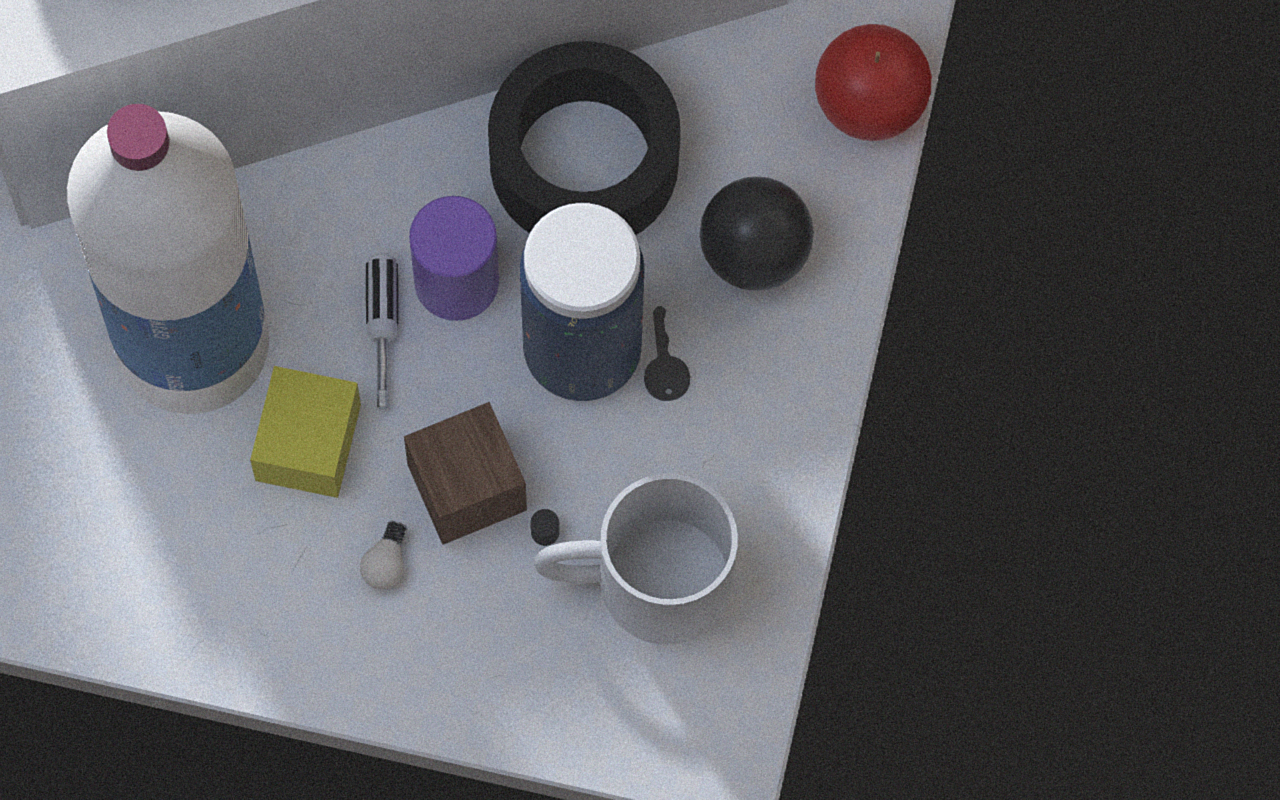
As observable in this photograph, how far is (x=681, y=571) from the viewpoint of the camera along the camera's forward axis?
2334 mm

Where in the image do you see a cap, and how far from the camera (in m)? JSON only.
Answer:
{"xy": [545, 527], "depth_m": 2.326}

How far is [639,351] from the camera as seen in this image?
2.35 metres

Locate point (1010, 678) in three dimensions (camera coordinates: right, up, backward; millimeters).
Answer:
(271, -203, -3037)

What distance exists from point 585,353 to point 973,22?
999 mm

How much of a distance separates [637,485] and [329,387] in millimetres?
191

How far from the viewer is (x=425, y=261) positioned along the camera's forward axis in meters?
2.32

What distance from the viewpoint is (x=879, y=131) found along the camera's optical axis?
238.6 centimetres

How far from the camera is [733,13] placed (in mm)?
2438

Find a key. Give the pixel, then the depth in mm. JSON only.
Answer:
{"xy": [665, 366], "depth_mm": 2374}

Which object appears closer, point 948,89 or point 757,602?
point 757,602

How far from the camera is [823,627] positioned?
3048mm

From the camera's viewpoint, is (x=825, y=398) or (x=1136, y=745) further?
(x=1136, y=745)

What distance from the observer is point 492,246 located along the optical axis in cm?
232.2

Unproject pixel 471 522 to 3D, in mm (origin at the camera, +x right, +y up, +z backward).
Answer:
(-94, -68, -2325)

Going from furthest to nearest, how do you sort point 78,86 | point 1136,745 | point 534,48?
1. point 1136,745
2. point 534,48
3. point 78,86

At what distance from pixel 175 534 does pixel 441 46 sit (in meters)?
0.31

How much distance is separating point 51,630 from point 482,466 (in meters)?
0.26

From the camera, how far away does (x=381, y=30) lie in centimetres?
230.1
